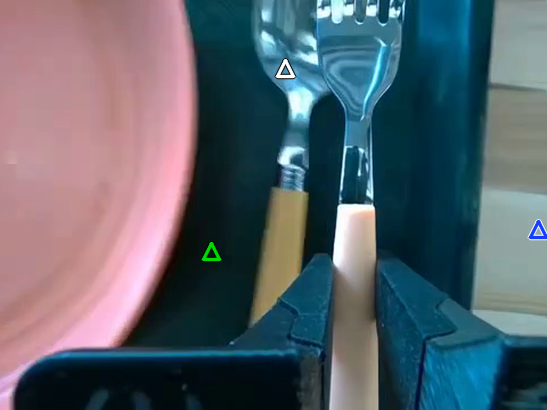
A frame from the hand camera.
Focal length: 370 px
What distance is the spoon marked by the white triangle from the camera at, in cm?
14.0 centimetres, roughly.
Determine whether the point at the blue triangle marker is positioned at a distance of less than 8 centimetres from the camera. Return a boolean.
false
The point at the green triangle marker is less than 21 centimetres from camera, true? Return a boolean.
true
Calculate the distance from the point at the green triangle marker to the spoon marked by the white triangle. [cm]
7.9 centimetres
